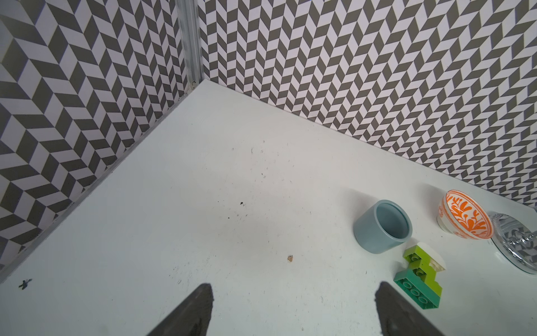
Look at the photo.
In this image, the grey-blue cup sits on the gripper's right.
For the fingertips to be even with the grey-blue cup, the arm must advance 7 inches.
